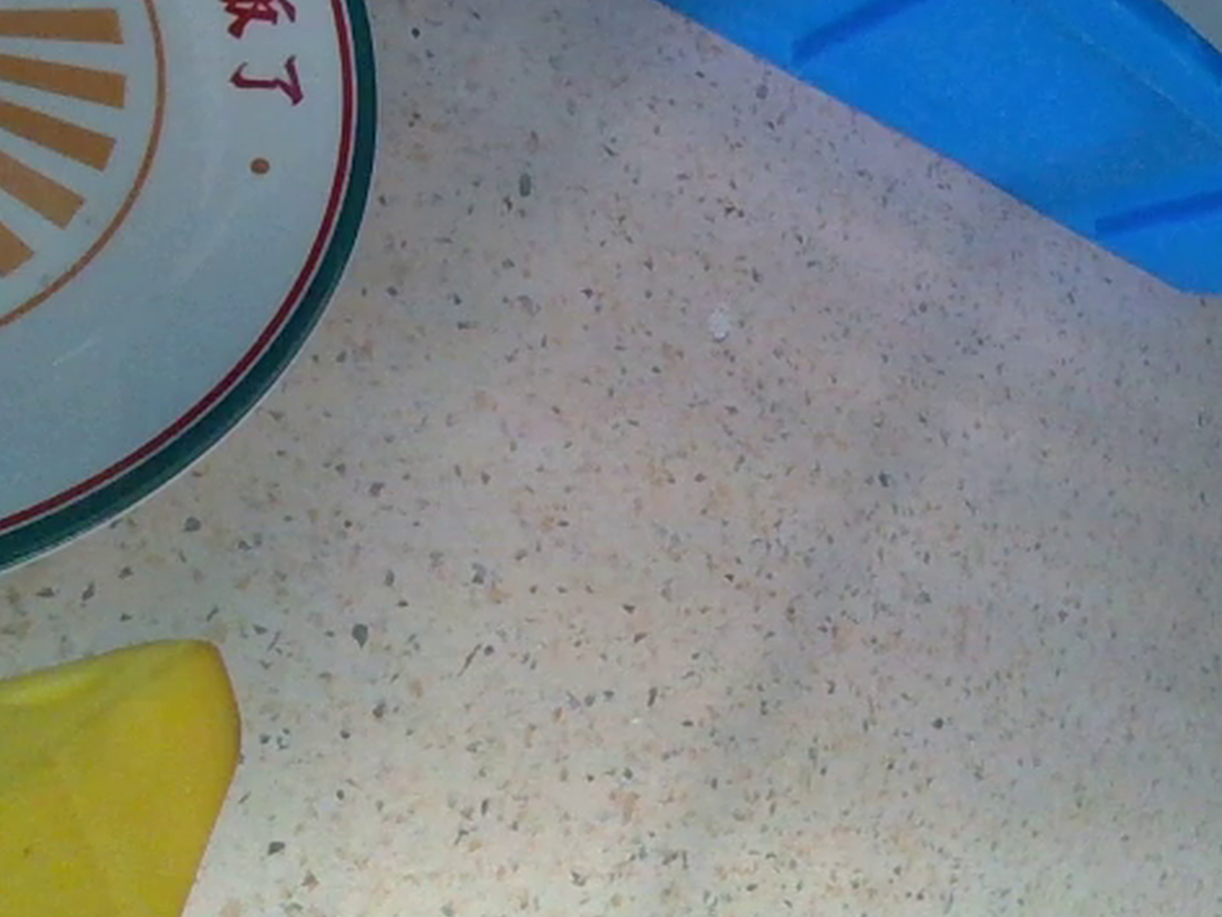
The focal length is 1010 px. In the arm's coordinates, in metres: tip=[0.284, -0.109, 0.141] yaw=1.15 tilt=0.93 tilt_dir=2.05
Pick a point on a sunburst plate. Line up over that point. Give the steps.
Sunburst plate: pixel (42, 156)
Going straight down, the gripper lands at: (296, 620)
Error right in the picture ≈ -0.051 m
Error up in the picture ≈ 0.080 m
Picture right, in the arm's axes = (cos(yaw), sin(yaw)) = (cos(1.15), sin(1.15)) = (0.408, 0.913)
Picture up, in the arm's axes = (-sin(yaw), cos(yaw)) = (-0.913, 0.408)
Move = error right × picture right + error up × picture up = -0.051 × (0.408, 0.913) + 0.080 × (-0.913, 0.408) = (-0.094, -0.014) m
Goal = tip + move = (0.284, -0.109) + (-0.094, -0.014) = (0.190, -0.123) m
Distance to move = √((-0.094)² + (-0.014)²) = 0.095 m
Lined up before the move (within 0.02 m)? 0.095 ≥ 0.02, so no
